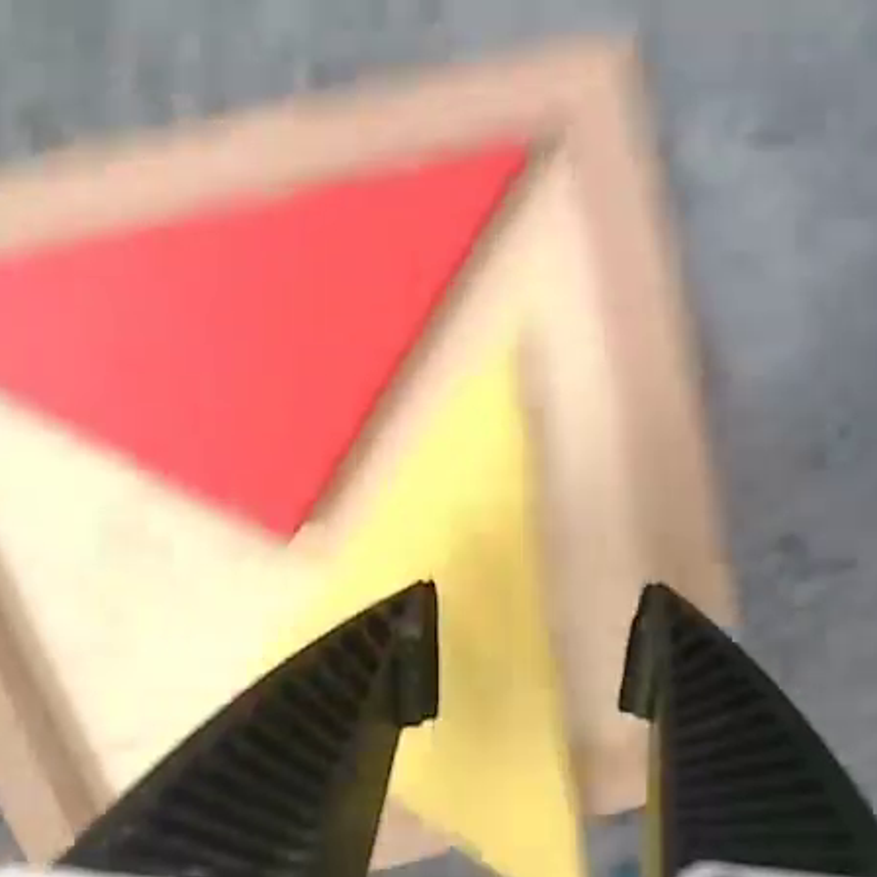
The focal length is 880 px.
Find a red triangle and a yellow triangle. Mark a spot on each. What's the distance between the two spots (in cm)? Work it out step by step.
Red triangle: at (228, 343), depth ≈ 12.2 cm
Yellow triangle: at (484, 772), depth ≈ 14.2 cm
Offset across the image ≈ 7.5 cm
Depth offset = 14.2 - 12.2 = 2.0 cm
Total distance = sqrt(offset across the image^2 + depth offset^2) = sqrt(7.5^2 + 2.0^2) = 7.8 cm
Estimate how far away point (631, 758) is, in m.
0.151
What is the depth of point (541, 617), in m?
0.140
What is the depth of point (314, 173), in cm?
11.8
